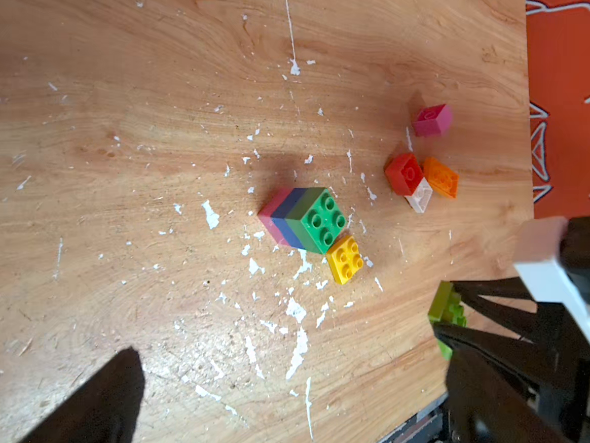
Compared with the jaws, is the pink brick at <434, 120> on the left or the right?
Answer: Looks like right.
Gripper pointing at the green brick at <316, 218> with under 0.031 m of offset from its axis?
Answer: No.
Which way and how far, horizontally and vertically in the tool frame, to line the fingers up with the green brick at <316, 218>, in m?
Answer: To center the green brick at <316, 218> on the tool axis, the gripper moves 0.016 m right and 0.044 m down.
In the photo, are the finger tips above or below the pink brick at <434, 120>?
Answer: The finger tips appear below the pink brick at <434, 120> in the photo.
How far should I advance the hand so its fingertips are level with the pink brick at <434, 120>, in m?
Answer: Close to 0.302 m.
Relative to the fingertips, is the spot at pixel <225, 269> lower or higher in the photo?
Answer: In the photo, the spot at pixel <225, 269> appears higher than the fingertips.
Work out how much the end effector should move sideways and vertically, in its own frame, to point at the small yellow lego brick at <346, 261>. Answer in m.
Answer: To center the small yellow lego brick at <346, 261> on the tool axis, the gripper moves 0.049 m right and 0.121 m down.
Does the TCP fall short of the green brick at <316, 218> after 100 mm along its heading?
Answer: Yes.
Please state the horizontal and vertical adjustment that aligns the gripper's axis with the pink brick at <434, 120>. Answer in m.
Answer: The sideways and vertical offset from the gripper's axis to the pink brick at <434, 120> is 0.158 m right and 0.035 m down.
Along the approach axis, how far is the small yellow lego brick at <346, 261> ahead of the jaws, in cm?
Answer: Around 18.2 cm to go.
